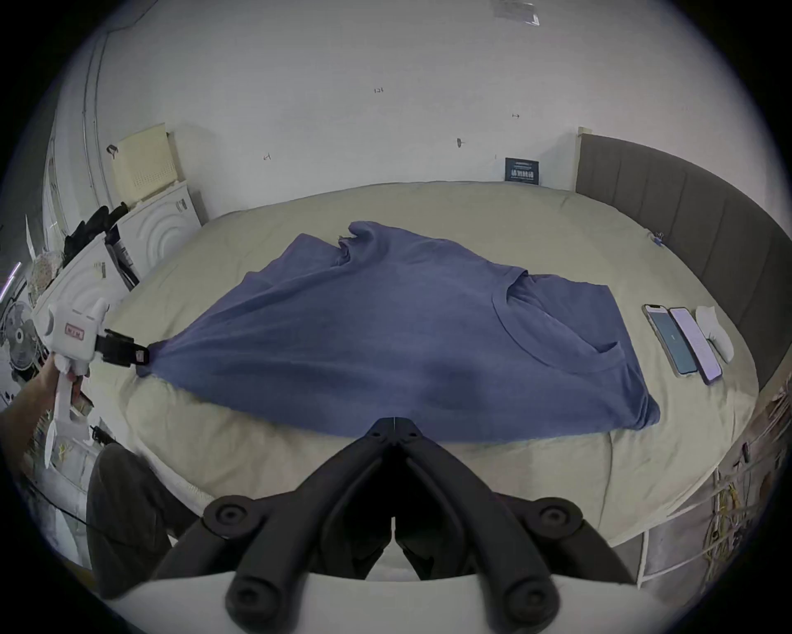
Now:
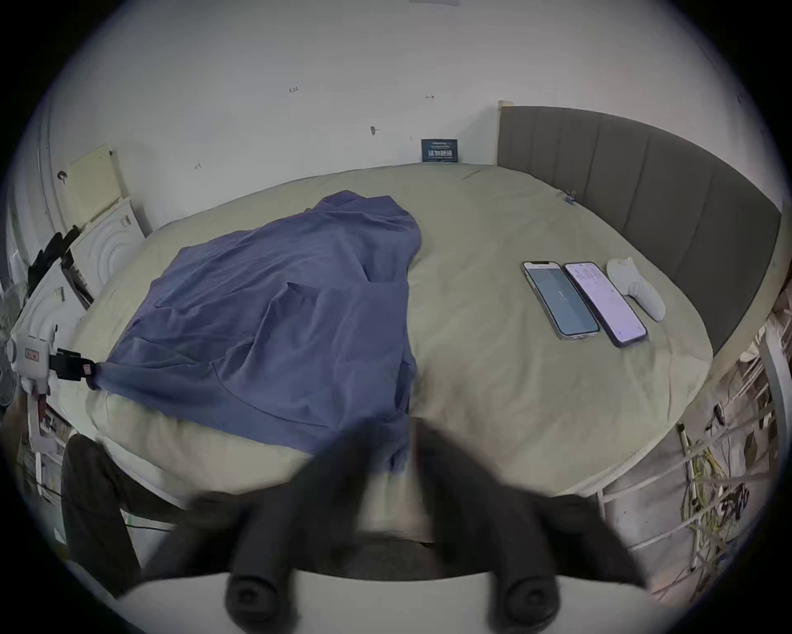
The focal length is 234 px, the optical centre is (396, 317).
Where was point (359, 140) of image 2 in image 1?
[443, 151]
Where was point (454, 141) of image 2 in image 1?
[536, 163]
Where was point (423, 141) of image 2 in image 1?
[507, 160]
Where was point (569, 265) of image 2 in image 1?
[672, 310]
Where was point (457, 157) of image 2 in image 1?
[538, 179]
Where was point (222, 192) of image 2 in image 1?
[291, 188]
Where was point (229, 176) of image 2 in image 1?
[302, 172]
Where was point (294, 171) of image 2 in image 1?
[374, 176]
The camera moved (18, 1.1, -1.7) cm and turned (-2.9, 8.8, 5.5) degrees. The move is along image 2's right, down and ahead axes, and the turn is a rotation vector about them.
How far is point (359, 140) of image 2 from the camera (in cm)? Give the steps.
In image 1: (443, 151)
Lens distortion: too large to triangulate
Depth ≈ 88.0 cm
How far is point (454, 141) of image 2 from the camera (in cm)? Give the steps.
In image 1: (536, 163)
Lens distortion: too large to triangulate
Depth ≈ 90.1 cm
